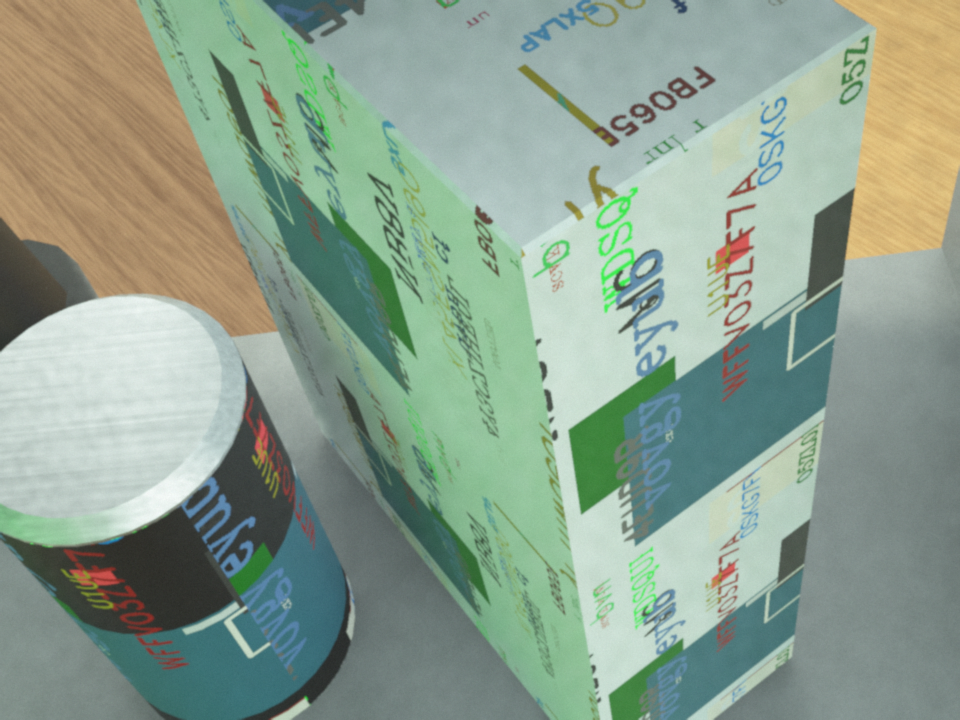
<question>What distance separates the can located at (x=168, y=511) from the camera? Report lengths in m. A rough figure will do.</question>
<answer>The depth is 0.27 m.</answer>
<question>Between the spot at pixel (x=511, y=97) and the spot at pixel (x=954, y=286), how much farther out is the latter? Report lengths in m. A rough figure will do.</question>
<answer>The gap is 0.24 m.</answer>
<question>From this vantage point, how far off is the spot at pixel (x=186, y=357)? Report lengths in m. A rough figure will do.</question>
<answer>Its depth is about 0.29 m.</answer>
